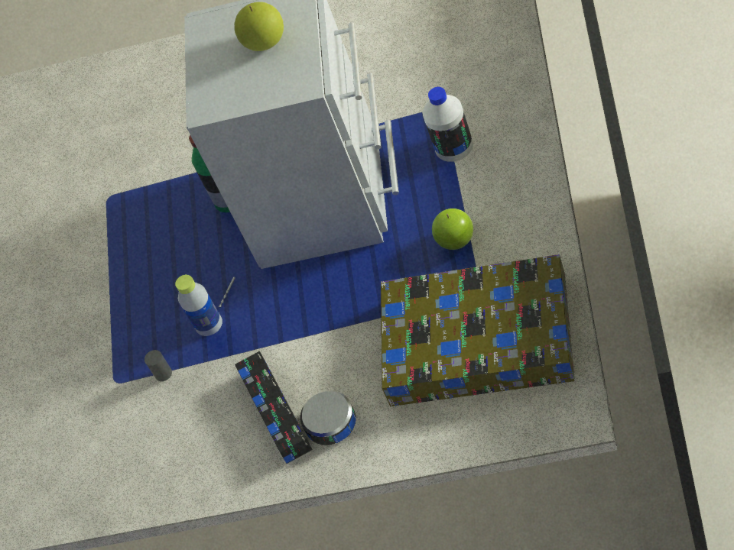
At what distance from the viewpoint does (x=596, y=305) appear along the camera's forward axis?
12.111ft

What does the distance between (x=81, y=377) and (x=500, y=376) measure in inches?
29.19

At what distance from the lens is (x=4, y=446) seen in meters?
2.858

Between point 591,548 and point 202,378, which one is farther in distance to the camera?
point 591,548

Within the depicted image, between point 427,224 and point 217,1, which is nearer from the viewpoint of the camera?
point 427,224

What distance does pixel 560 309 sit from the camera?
2667 millimetres

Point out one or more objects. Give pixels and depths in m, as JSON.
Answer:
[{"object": "cylinder", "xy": [157, 365], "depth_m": 2.816}, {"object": "bottle", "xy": [447, 126], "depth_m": 2.895}]

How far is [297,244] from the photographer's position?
113.80 inches

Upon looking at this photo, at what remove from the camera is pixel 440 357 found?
8.767 ft

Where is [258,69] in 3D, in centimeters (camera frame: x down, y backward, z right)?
(-32.3, -267.4, -17.1)

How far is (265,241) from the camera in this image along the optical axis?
2879 mm

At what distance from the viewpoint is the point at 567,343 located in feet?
8.630

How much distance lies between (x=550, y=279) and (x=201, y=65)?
653 millimetres

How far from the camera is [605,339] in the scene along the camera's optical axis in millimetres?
3636

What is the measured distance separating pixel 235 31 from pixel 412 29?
1.955 ft

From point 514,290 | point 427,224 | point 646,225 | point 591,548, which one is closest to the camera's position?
point 514,290

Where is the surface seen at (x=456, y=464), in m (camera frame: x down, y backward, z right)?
(0.291, -2.621, 0.137)

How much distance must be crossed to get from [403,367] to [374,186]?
34.7 cm
